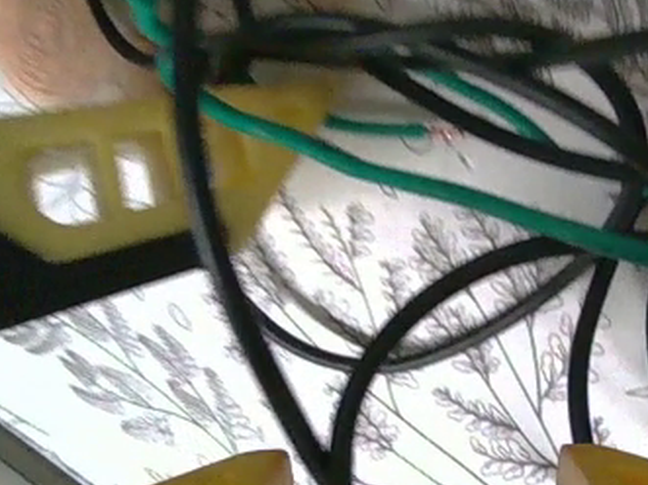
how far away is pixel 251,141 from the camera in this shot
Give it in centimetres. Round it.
I'd say 12 centimetres.
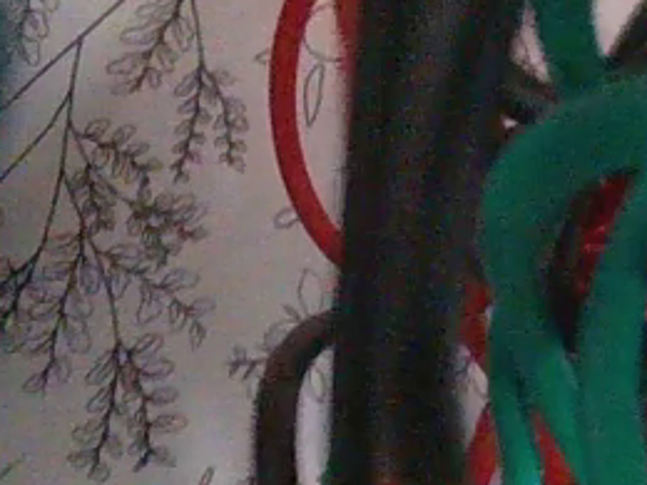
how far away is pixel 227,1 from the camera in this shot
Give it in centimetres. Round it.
I'd say 15 centimetres.
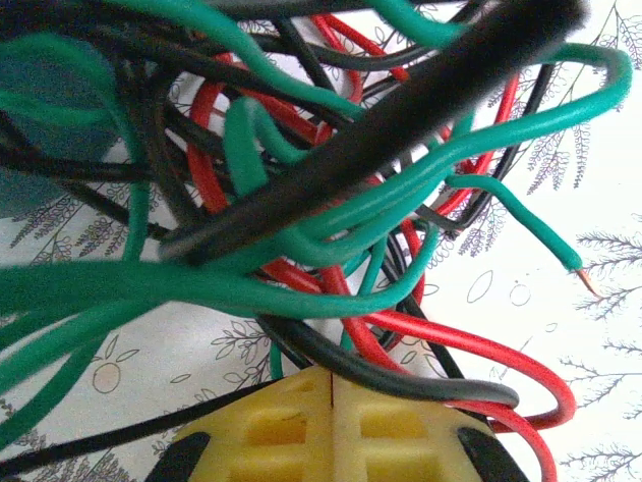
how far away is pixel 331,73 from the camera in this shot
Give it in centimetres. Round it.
I'd say 12 centimetres.
